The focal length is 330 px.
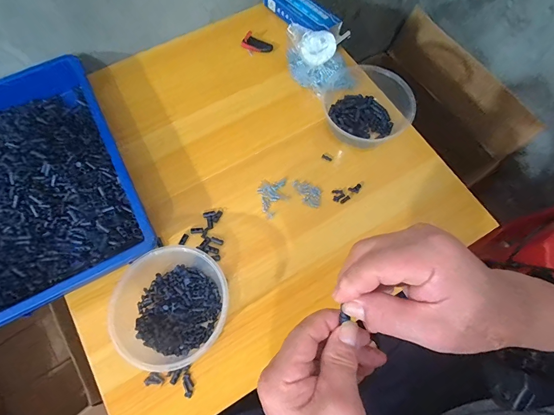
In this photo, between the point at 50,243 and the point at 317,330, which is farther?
the point at 50,243

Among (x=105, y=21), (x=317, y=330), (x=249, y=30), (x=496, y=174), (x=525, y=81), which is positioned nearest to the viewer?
(x=317, y=330)

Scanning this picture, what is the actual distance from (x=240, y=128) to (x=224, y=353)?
1.126 ft

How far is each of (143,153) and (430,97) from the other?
31.38 inches

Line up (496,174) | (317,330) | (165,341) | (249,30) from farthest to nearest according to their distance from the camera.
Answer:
(496,174), (249,30), (165,341), (317,330)

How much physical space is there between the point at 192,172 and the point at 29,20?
324 millimetres

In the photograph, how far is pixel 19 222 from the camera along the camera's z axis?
0.455m

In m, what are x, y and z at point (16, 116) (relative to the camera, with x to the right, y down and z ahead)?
(-0.412, -0.144, 0.520)

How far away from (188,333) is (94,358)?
0.131m

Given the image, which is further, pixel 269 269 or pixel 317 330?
pixel 269 269

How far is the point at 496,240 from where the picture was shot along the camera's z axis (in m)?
0.978

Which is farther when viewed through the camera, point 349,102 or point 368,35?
point 368,35

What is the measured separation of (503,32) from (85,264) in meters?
0.914

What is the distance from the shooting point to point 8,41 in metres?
0.497

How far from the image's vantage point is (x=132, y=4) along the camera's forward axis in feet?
1.775

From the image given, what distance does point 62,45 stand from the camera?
539 millimetres

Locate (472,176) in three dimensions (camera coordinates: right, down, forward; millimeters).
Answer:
(565, -89, 961)

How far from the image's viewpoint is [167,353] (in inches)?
16.08

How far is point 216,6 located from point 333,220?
1.503 ft

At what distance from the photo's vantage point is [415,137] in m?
0.544

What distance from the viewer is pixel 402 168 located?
21.15 inches

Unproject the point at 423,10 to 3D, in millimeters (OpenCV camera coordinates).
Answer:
(373, -500, 847)

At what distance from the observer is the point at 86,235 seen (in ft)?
1.540
